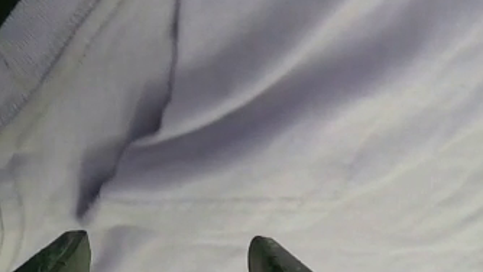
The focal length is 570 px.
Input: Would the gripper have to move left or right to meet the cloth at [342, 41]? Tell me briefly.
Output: The cloth? right.
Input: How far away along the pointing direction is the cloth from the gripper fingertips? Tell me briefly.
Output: About 3.5 inches, forward only.
